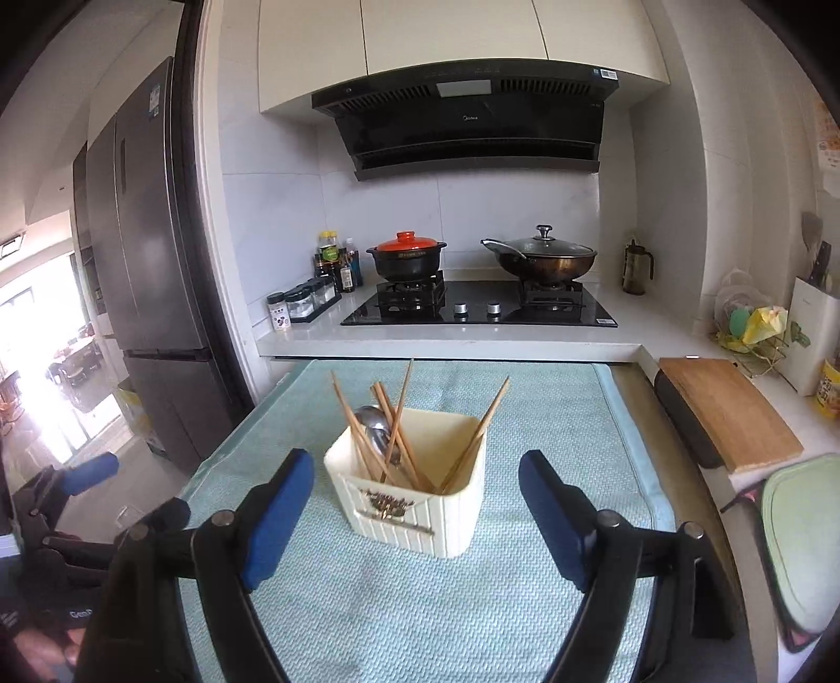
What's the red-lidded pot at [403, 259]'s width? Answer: 214 mm
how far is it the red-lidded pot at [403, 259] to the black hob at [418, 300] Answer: 131 mm
